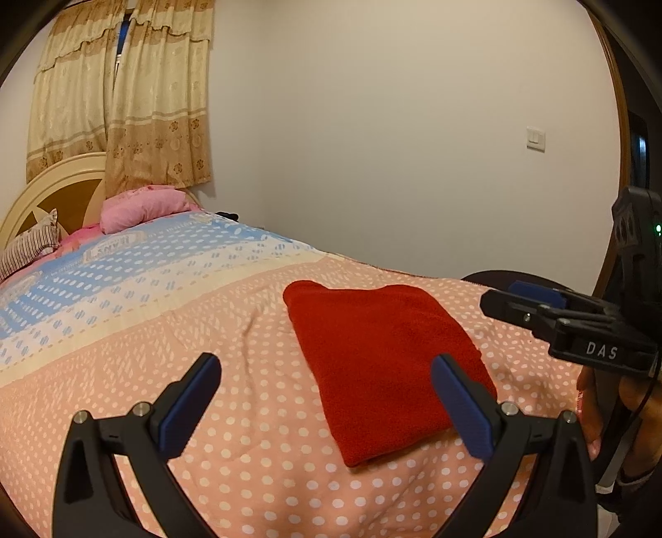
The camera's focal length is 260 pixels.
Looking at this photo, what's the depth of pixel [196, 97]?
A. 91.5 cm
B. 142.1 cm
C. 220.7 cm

B.

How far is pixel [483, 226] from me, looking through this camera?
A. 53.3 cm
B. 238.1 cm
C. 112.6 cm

C.

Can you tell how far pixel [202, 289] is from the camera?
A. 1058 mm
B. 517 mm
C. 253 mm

B.

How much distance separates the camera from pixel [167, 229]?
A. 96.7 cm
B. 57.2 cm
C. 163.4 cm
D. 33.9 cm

A.

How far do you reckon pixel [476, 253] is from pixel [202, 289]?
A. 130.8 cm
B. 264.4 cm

A.

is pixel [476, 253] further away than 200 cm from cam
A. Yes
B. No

B.

